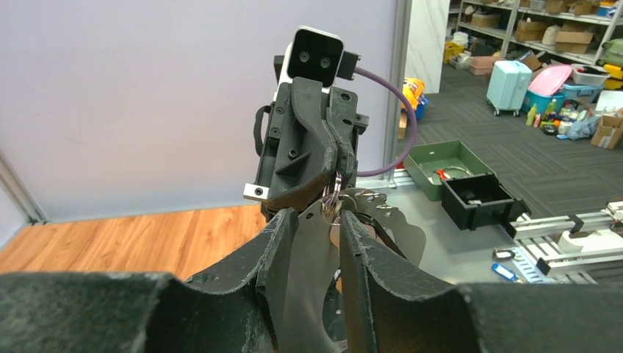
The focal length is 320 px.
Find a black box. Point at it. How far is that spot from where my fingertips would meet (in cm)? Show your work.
Where the fingertips would meet: pixel (314, 217), depth ≈ 14.9 cm
Black box: pixel (494, 209), depth ≈ 73.1 cm
Forward = object depth - fingertip depth = 73.1 - 14.9 = 58.2 cm
Right of the fingertips ≈ 41.1 cm
Down from the fingertips ≈ 5.1 cm
Straight-line distance = √(forward² + right² + down²) = √(58.2² + 41.1² + 5.1²) = 71.4 cm
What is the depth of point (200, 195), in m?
0.928
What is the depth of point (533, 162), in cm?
257.3
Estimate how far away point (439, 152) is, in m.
1.001
